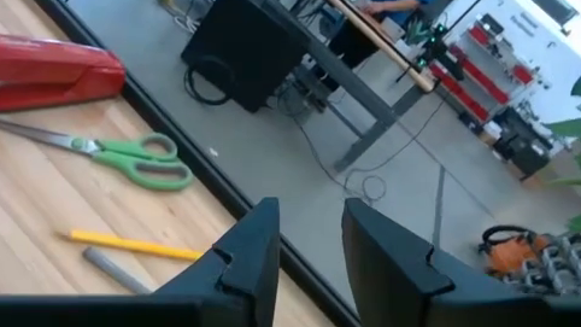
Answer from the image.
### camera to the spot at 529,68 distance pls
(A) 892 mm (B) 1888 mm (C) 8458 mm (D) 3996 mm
D

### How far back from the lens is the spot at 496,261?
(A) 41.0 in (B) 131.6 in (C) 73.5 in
B

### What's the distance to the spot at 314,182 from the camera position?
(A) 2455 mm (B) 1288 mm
A

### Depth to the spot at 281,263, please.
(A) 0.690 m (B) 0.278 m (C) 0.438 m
C

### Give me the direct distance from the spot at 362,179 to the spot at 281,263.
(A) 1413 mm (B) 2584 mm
B

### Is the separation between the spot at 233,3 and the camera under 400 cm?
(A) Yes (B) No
A

